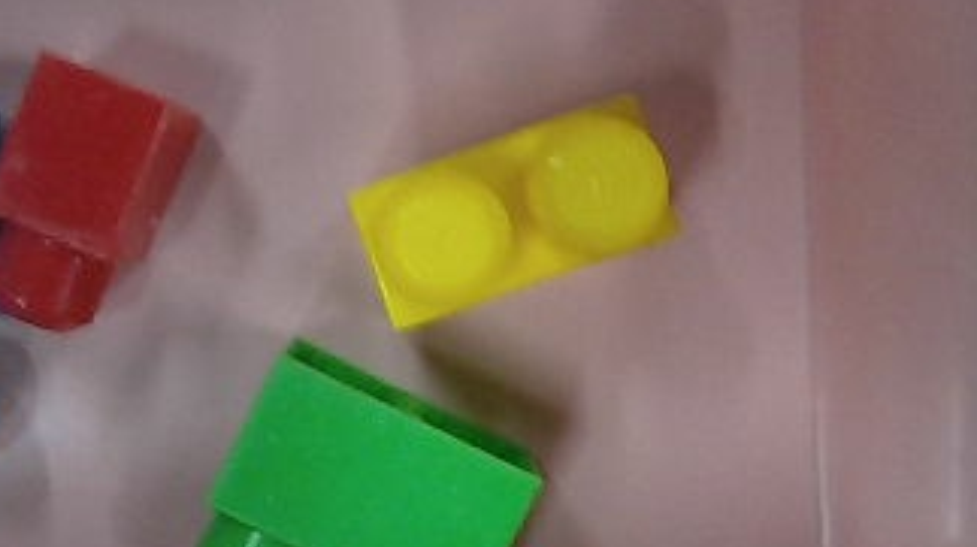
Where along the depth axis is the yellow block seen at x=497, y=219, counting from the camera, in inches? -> 10.7 in
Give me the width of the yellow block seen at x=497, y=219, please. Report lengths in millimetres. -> 30 mm
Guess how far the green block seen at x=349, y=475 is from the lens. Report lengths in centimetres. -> 30.2 cm
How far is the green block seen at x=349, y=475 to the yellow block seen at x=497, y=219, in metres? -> 0.067 m
